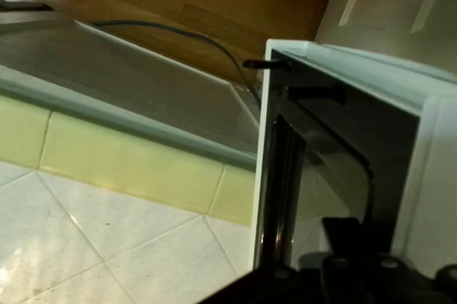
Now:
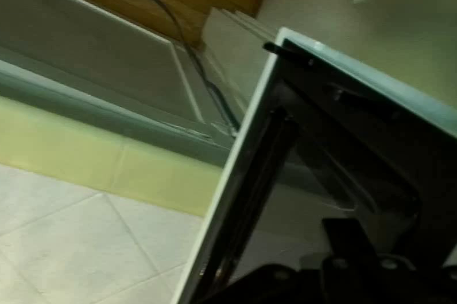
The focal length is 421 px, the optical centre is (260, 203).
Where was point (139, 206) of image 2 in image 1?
[233, 228]
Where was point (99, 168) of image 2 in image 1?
[200, 194]
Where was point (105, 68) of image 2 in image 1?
[184, 108]
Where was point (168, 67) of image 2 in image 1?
[233, 106]
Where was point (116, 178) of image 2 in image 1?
[214, 202]
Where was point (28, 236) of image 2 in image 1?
[136, 258]
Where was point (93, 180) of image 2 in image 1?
[194, 204]
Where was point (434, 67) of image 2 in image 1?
out of view
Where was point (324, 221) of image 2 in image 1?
on the gripper
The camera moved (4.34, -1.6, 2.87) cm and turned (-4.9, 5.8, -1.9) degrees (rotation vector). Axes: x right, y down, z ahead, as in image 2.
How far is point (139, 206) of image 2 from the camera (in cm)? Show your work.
Match in image 1: (233, 228)
Lens distortion: small
Corrected for the turn = (233, 228) rotated by (4.9, -5.8, 1.9) degrees = (190, 190)
Shift in x = 190 - 139 = 51 px
Pixels from centre = 190 - 260 = -70 px
Depth = (focal length × move right - pixels from centre × move ahead) / shift = (421 × 4.34 - (-70) × 2.87) / 51 = (1827.14 - (-200.9)) / 51 = 2028.04 / 51 = 39.8 cm
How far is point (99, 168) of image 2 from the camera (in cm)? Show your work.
Match in image 1: (200, 194)
Lens distortion: small
Corrected for the turn = (200, 194) rotated by (4.9, -5.8, 1.9) degrees = (156, 154)
Shift in x = 156 - 99 = 57 px
Pixels from centre = 156 - 260 = -104 px
Depth = (focal length × move right - pixels from centre × move ahead) / shift = (421 × 4.34 - (-104) × 2.87) / 57 = (1827.14 - (-298.48)) / 57 = 2125.62 / 57 = 37.3 cm
